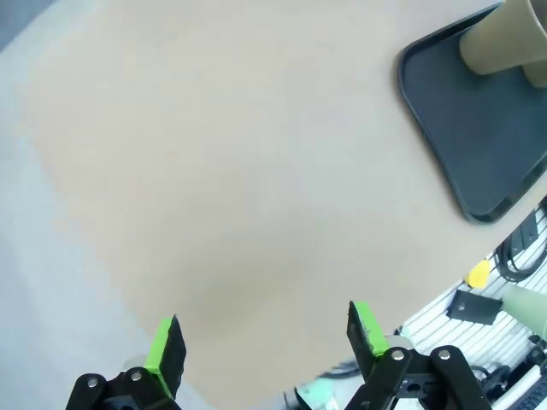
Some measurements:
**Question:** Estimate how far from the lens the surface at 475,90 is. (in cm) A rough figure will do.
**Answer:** 33

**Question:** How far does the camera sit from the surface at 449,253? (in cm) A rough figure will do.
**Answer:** 36

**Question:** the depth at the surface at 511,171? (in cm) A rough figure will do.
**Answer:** 35

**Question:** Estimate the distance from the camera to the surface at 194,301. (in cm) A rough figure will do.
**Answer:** 34

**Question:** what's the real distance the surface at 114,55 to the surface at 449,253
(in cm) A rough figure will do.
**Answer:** 49

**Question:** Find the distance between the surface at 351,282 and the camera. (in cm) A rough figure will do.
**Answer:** 35

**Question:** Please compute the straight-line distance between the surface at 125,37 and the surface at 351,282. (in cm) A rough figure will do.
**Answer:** 40

